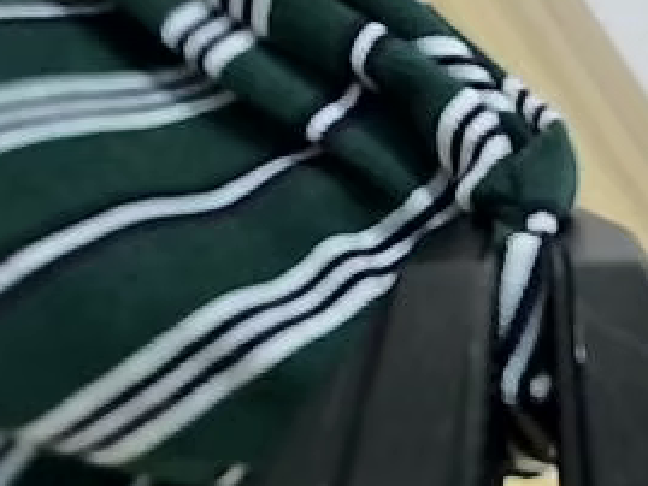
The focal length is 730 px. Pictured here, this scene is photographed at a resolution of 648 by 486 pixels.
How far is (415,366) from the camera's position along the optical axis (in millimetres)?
66

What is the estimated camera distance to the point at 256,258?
0.097m

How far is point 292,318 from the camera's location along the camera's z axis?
0.305 feet

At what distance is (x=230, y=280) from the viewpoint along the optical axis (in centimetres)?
9.5

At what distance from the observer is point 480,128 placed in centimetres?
8.7

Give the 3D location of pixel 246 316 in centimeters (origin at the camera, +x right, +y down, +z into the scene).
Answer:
(-0.9, 0.9, 9.3)

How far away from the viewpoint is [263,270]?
0.316ft

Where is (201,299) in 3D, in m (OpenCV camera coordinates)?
(-0.014, 0.007, 0.094)

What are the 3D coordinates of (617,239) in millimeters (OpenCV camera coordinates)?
(32, 0, 76)

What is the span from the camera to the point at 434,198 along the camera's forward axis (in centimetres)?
10.1

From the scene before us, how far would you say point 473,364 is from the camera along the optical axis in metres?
0.065

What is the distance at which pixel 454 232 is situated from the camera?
8.1 cm
